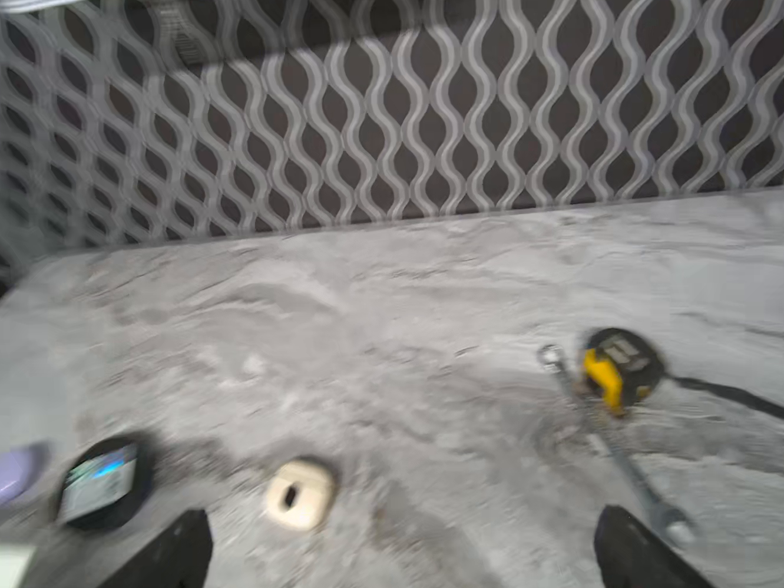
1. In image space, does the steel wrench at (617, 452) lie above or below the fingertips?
The steel wrench at (617, 452) appears above the fingertips in the picture.
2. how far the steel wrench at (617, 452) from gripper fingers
Close to 29.9cm.
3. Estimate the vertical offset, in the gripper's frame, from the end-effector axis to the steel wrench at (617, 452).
The gripper's vertical error to the steel wrench at (617, 452), expressed in its own frame, is 16.0cm down.
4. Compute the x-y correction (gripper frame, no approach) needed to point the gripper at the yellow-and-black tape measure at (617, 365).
It's 18.3cm right and 10.9cm down in the gripper's frame.
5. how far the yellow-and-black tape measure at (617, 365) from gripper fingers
Close to 31.3cm.
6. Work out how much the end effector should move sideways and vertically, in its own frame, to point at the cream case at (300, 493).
The alignment correction needed for the cream case at (300, 493) in the gripper frame is 8.9cm left and 18.3cm down.
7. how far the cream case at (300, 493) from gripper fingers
Close to 26.1cm.
